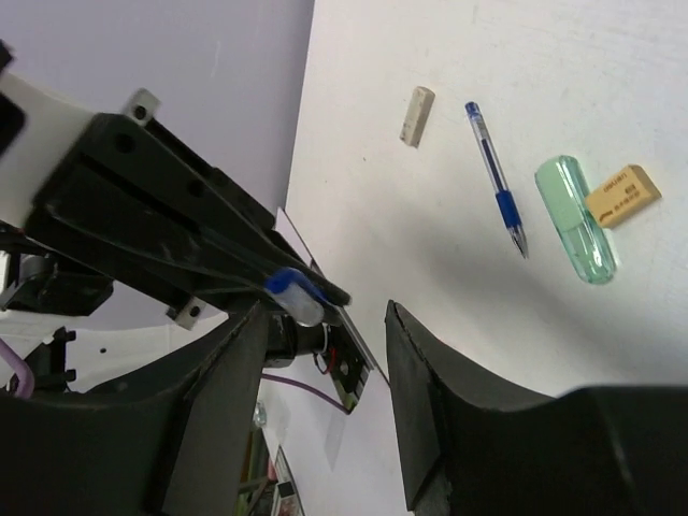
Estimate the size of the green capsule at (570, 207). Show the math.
True span: about 8.7 cm
Edges: (551, 158), (601, 284)
Span in the image = sqrt((601 - 551)^2 + (284 - 158)^2) = 136 px
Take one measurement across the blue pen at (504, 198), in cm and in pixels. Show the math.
True span: about 13.6 cm
Edges: (471, 101), (524, 257)
Span in the image = sqrt((524 - 471)^2 + (257 - 101)^2) = 165 px
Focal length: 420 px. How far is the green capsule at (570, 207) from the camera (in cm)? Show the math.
Distance from the camera = focal length * true span / span in the image = 420 * 8.7 / 136 = 26.9 cm
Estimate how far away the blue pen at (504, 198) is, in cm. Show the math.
Distance from the camera = focal length * true span / span in the image = 420 * 13.6 / 165 = 34.6 cm
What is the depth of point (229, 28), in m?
0.636
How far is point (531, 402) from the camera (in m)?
0.064
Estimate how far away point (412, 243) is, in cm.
44.5
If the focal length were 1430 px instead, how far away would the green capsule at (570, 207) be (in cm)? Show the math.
Distance from the camera = focal length * true span / span in the image = 1430 * 8.7 / 136 = 91.5 cm
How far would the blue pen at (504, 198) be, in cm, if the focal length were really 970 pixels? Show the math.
Distance from the camera = focal length * true span / span in the image = 970 * 13.6 / 165 = 80.0 cm
